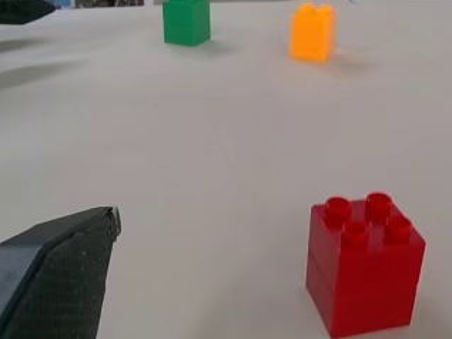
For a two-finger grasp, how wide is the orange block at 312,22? 3.7 centimetres wide.
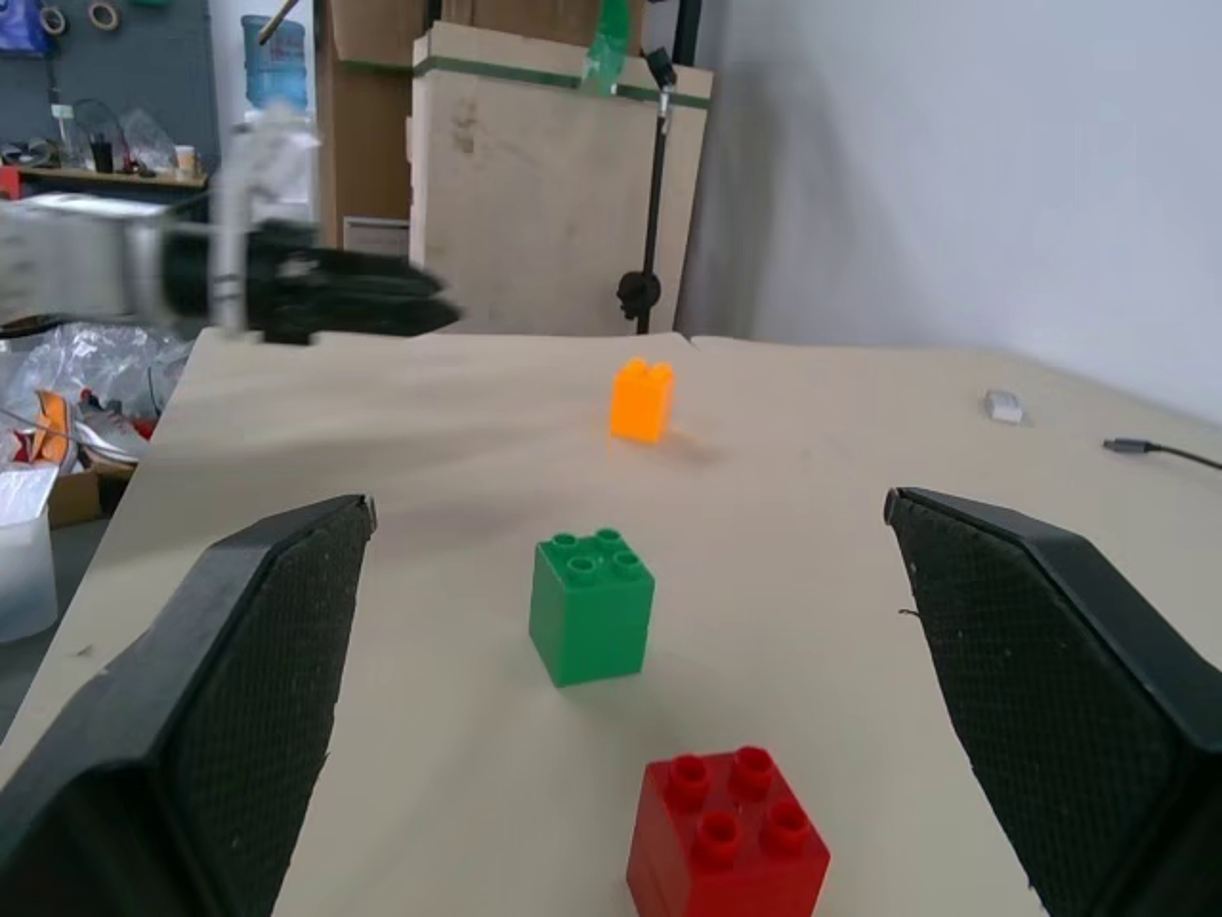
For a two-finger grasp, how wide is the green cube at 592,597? 4.2 centimetres wide.
